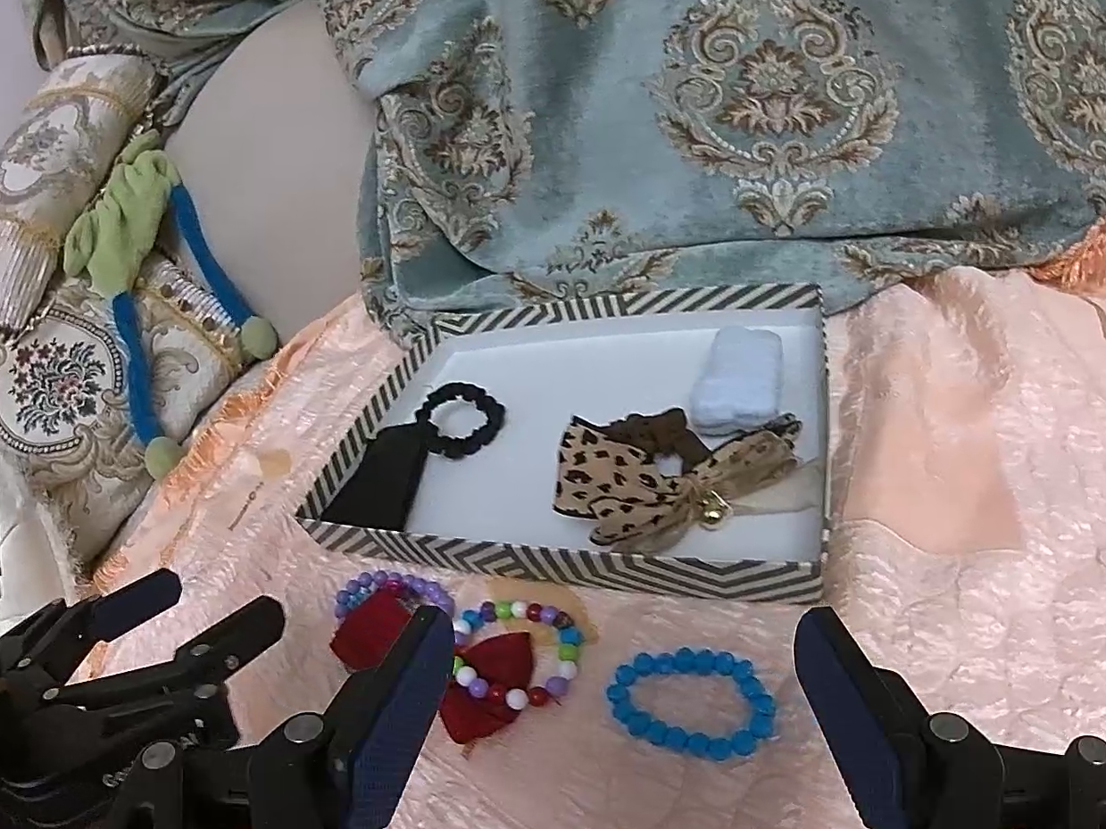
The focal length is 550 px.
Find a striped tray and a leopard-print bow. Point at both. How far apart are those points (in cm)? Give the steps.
Striped tray: at (574, 566), depth ≈ 25.9 cm
Leopard-print bow: at (609, 481), depth ≈ 26.3 cm
Offset in the image plane ≈ 4.4 cm
Depth offset = 26.3 - 25.9 = 0.4 cm
Total distance = √(offset in the image plane² + depth offset²) = √(4.4² + 0.4²) = 4.4 cm
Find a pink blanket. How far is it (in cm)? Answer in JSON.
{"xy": [1050, 546], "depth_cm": 20.5}
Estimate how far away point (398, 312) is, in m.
0.558
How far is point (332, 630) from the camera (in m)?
0.300
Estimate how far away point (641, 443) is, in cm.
31.0
